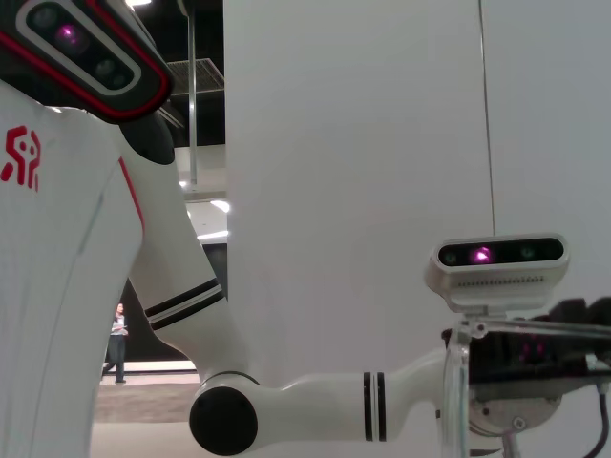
I'm trying to tell which is farther from the camera, the point at (512, 100) or the point at (63, 116). Answer in JSON.
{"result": "point at (512, 100)"}
How far does the point at (564, 413) sit from the point at (10, 264)? Answer in inches. Answer in JSON.
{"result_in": 27.1}
At what distance from the camera does the point at (10, 264) appear? Answer in inches. Answer in JSON.
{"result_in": 10.1}
I'm trying to figure out if the point at (138, 93) or the point at (197, 31) is closer to the camera. Which? Answer in JSON.
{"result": "point at (138, 93)"}
What depth would a depth sensor at the camera report for the point at (269, 209)? Answer in inches. Answer in JSON.
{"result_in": 32.3}
How far does the point at (512, 100) sit from the point at (197, 31)? Answer in inches. Answer in JSON.
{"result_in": 122.7}
What distance separates the point at (564, 413) from the camera? Answer in inches. Answer in JSON.
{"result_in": 28.8}
